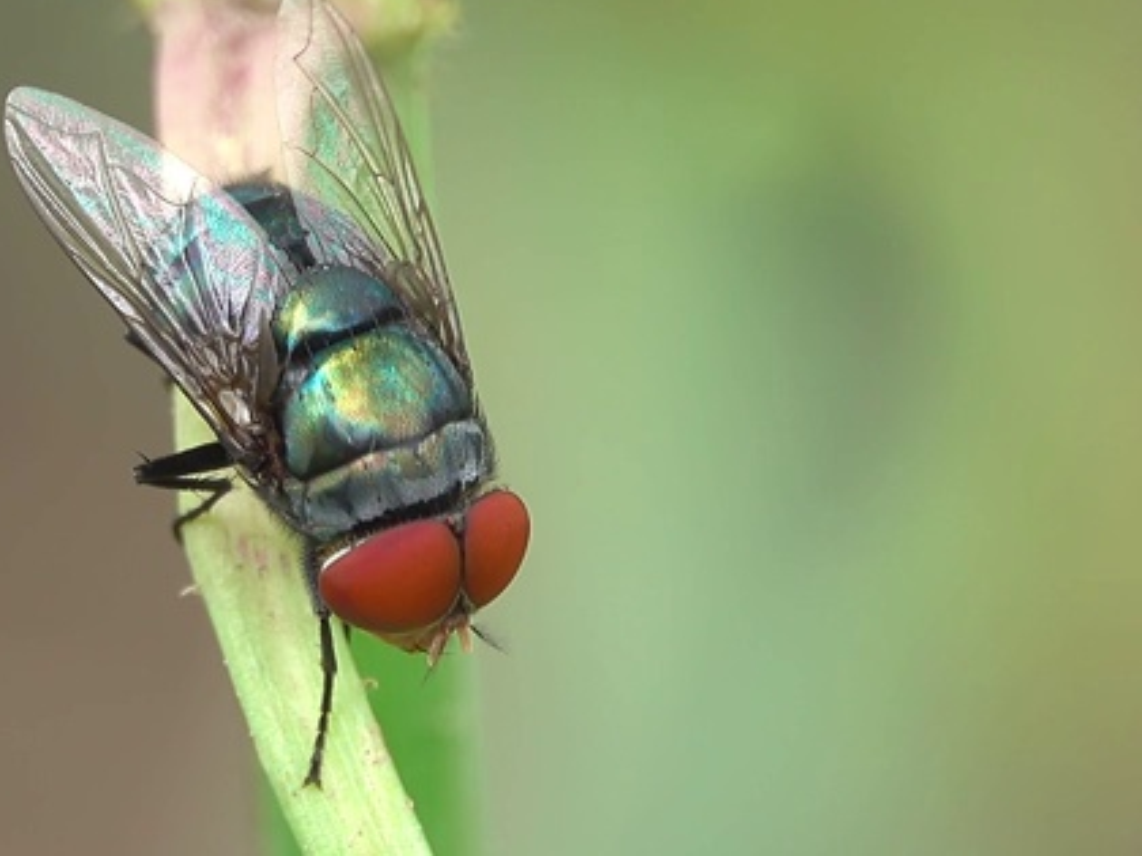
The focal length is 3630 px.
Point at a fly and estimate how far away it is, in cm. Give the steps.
Location: (300, 338)
Edge pixels: (50, 93), (469, 642)
Apparent span = √((469 − 50)² + (642 − 93)²) = 691 px
Actual span ≈ 1.1 cm
Distance = focal length × actual span ÷ apparent span = 3630 × 1.1 ÷ 691 = 5.8 cm
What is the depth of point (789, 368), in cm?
7.7
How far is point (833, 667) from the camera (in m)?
0.075
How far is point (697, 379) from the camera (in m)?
0.077
